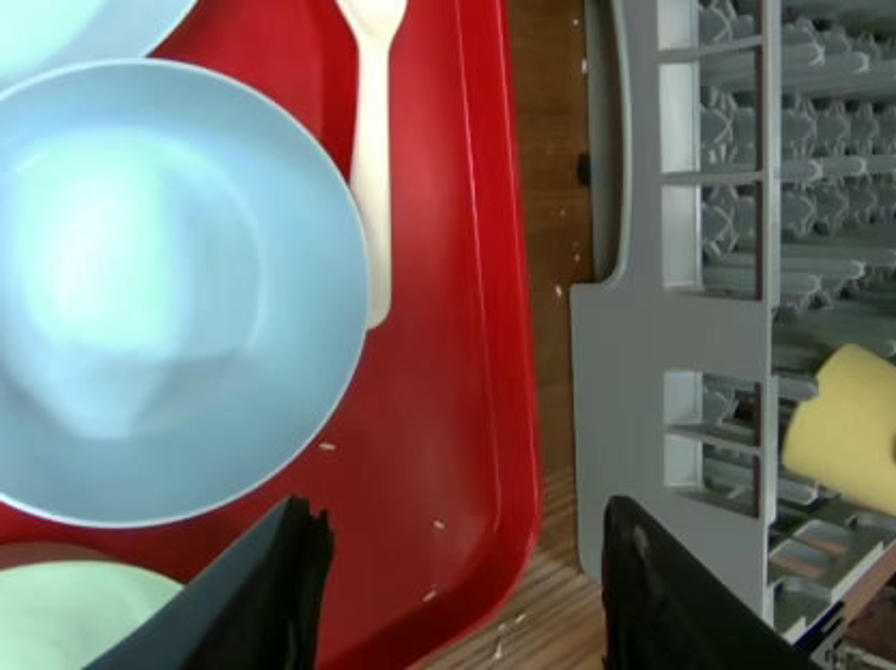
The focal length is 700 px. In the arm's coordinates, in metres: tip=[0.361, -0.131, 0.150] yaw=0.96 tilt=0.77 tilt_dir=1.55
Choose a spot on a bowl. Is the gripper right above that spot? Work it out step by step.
Bowl: pixel (121, 295)
Where the gripper would land: (147, 366)
Offset right in the picture ~ -0.009 m
Offset up in the picture ~ 0.023 m
Picture right, in the arm's axes = (cos(yaw), sin(yaw)) = (cos(0.96), sin(0.96)) = (0.574, 0.819)
Picture up, in the arm's axes = (-sin(yaw), cos(yaw)) = (-0.819, 0.574)
Move = offset right * picture right + offset up * picture up = -0.009 * (0.574, 0.819) + 0.023 * (-0.819, 0.574) = (-0.024, 0.006) m
Target = tip + move = (0.361, -0.131) + (-0.024, 0.006) = (0.337, -0.125) m
Length of the move = sqrt((-0.024)**2 + 0.006**2) = 0.025 m
Lined up (within 0.02 m)? 0.025 >= 0.02, so no
